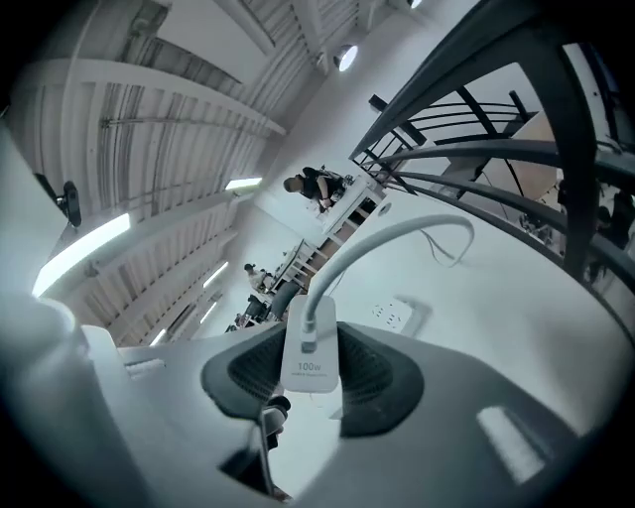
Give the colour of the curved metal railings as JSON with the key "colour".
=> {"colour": "black"}
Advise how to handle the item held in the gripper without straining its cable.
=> Grip the body, don't tug the cable.
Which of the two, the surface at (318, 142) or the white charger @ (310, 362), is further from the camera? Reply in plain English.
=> The surface at (318, 142) is further.
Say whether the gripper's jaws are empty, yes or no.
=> No, they're holding something.
